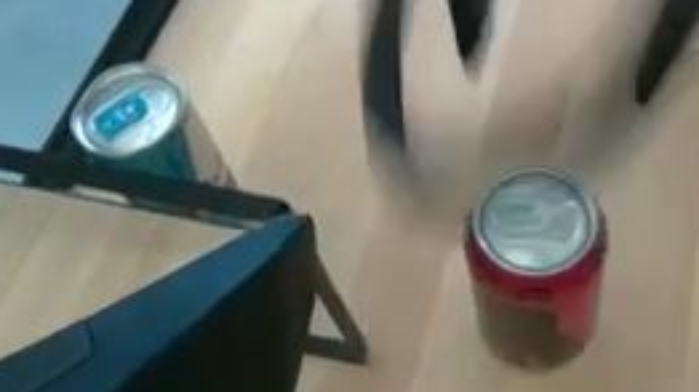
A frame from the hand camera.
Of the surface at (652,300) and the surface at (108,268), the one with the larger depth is the surface at (652,300).
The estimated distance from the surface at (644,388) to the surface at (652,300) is 0.050 m.
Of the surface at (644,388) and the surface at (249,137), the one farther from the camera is the surface at (249,137).
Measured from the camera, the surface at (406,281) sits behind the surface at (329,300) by 0.092 m.
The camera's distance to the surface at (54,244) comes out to 0.384 m.
